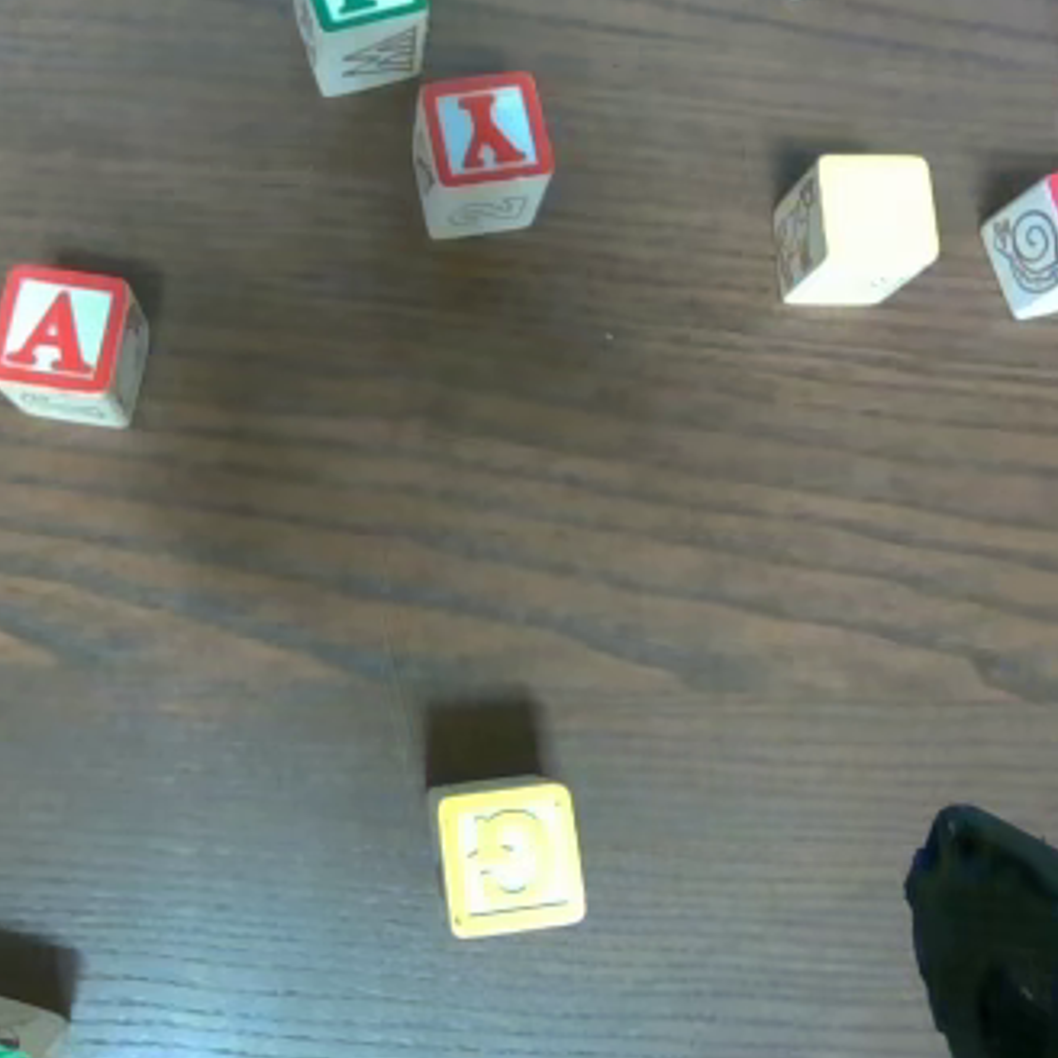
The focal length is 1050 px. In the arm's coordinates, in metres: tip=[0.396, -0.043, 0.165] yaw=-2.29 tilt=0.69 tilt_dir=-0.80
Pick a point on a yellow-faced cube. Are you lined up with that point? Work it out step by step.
Yellow-faced cube: at (498, 820)
Going straight down, the gripper lands at: (335, 790)
Gap right in the image ≈ 0.035 m
Gap up in the image ≈ -0.005 m
Image right, in the arm's axes = (cos(yaw), sin(yaw)) = (cos(-2.29), sin(-2.29)) = (-0.659, -0.752)
Image up, in the arm's axes = (-sin(yaw), cos(yaw)) = (0.752, -0.659)
Move = gap right · image right + gap up · image up = 0.035 · (-0.659, -0.752) + (-0.005) · (0.752, -0.659) = (-0.027, -0.023) m
New position = tip + move = (0.396, -0.043) + (-0.027, -0.023) = (0.369, -0.066) m
Distance to move = √((-0.027)² + (-0.023)²) = 0.035 m
Lined up (within 0.02 m)? 0.035 ≥ 0.02, so no
